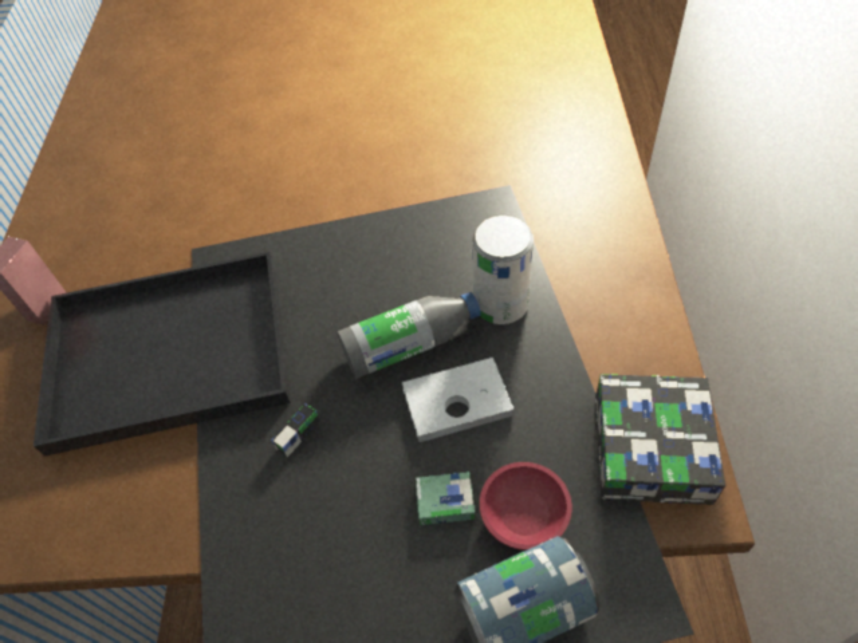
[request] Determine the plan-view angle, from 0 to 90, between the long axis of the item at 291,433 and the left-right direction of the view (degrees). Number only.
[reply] 54
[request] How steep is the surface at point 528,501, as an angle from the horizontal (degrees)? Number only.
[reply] 0
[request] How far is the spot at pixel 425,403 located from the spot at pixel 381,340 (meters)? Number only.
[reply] 0.08
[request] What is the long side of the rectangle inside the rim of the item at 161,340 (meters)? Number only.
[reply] 0.27
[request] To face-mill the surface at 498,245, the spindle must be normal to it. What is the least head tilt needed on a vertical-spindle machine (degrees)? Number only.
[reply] 0
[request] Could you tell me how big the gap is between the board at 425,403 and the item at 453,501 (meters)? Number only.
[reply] 0.05
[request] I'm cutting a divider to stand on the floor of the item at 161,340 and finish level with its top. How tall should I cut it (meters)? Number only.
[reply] 0.02
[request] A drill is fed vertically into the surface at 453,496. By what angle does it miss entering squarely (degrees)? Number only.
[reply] 0
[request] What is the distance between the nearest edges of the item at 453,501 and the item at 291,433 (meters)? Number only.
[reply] 0.13
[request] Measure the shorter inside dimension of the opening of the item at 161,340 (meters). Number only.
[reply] 0.20
